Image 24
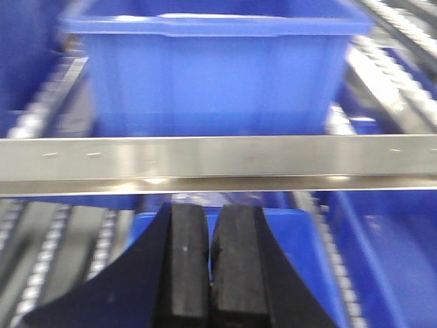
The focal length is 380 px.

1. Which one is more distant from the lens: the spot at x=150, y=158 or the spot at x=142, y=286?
When the spot at x=150, y=158 and the spot at x=142, y=286 are compared by camera distance, the farther is the spot at x=150, y=158.
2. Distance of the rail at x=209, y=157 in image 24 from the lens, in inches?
The rail at x=209, y=157 in image 24 sits 21.4 in from the camera.
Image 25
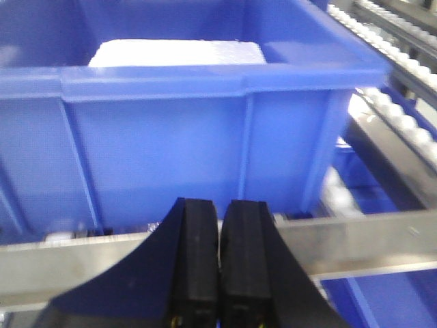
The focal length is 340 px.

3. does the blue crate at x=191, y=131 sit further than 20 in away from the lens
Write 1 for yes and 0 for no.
0
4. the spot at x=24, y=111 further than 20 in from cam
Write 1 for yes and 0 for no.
0
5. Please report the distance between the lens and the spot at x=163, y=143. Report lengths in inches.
The distance from the camera to the spot at x=163, y=143 is 11.1 in.
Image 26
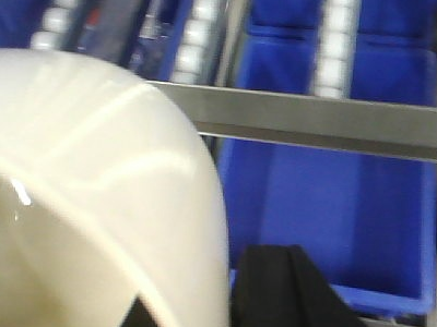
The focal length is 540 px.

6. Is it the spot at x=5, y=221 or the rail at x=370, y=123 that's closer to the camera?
Between the rail at x=370, y=123 and the spot at x=5, y=221, the nearer to the camera turns out to be the spot at x=5, y=221.
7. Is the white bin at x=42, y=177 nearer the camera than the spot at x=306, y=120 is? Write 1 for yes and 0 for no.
1
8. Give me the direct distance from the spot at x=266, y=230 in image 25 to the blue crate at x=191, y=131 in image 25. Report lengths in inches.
From the spot at x=266, y=230 in image 25 to the blue crate at x=191, y=131 in image 25 it is 7.3 in.
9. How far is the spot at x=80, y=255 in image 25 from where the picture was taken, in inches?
The spot at x=80, y=255 in image 25 has a depth from the camera of 11.8 in.
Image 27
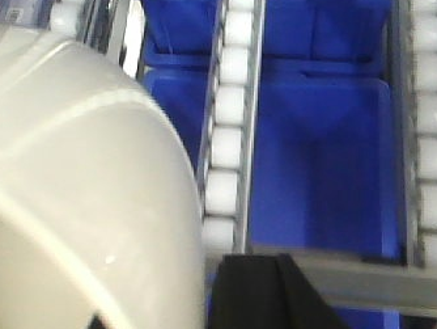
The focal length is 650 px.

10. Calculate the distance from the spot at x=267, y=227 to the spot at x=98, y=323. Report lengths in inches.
From the spot at x=267, y=227 to the spot at x=98, y=323 it is 32.9 in.
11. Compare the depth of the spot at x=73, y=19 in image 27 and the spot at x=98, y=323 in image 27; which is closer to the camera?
Measured from the camera, the closer of the spot at x=73, y=19 in image 27 and the spot at x=98, y=323 in image 27 is the spot at x=98, y=323 in image 27.
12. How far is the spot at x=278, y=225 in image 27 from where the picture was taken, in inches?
Measured from the camera, the spot at x=278, y=225 in image 27 is 36.4 in away.
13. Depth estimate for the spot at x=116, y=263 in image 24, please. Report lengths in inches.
From where the picture was taken, the spot at x=116, y=263 in image 24 is about 3.3 in away.
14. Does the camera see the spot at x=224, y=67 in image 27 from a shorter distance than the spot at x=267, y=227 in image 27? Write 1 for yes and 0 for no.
1
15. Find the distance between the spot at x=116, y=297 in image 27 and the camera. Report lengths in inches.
The distance between the lens and the spot at x=116, y=297 in image 27 is 3.1 in.
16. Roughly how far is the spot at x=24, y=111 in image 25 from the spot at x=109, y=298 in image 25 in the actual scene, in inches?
Going straight from the spot at x=24, y=111 in image 25 to the spot at x=109, y=298 in image 25 covers 8.6 in.
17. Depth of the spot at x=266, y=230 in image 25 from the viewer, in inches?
The spot at x=266, y=230 in image 25 has a depth from the camera of 3.9 in.
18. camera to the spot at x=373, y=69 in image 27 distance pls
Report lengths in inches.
The scene depth at the spot at x=373, y=69 in image 27 is 34.5 in.
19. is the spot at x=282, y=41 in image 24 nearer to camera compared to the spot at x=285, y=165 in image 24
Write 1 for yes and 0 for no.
1
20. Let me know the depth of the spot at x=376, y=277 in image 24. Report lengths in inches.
The spot at x=376, y=277 in image 24 appears at a camera distance of 32.3 in.
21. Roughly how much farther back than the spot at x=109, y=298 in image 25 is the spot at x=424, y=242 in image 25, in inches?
Along the viewing axis, the spot at x=424, y=242 in image 25 lies beyond the spot at x=109, y=298 in image 25 by 11.2 in.
